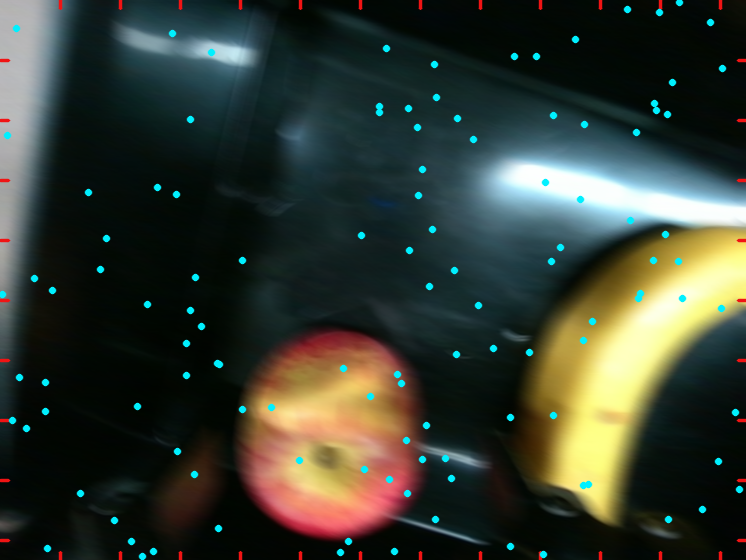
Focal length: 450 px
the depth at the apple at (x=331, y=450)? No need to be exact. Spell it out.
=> Six inches
